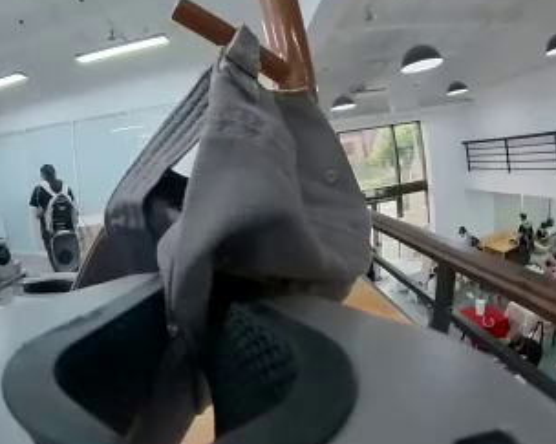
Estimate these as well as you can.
I'm checking: the spot at (364, 163) further than 3 m from the camera? Format: JSON
Answer:
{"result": true}
does the spot at (427, 33) sit further than 2.5 m away from the lens
Format: JSON
Answer:
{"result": true}
Range to the spot at (149, 110) (m)? Round it. Format: JSON
Answer:
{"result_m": 3.5}
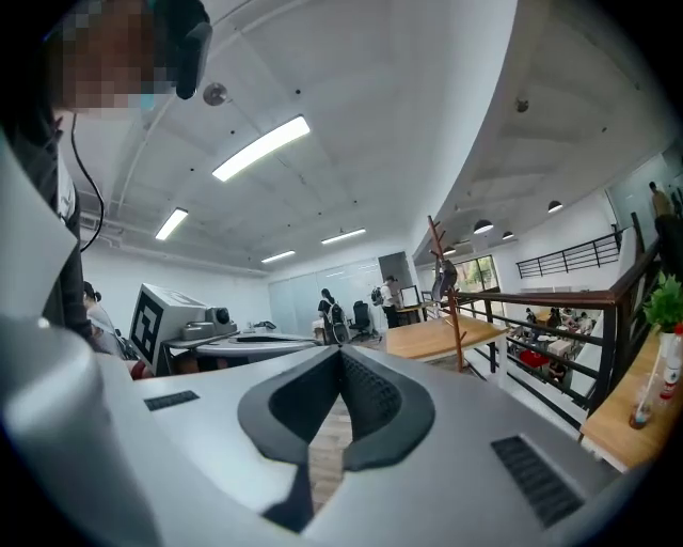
I'm checking: the spot at (349, 252) further than 6.8 m from the camera? Format: JSON
Answer:
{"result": false}
does the spot at (251, 147) sit further than 0.8 m away from the lens
Format: JSON
Answer:
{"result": true}
Range to the spot at (432, 352) (m)? Round it. Format: JSON
Answer:
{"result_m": 1.0}
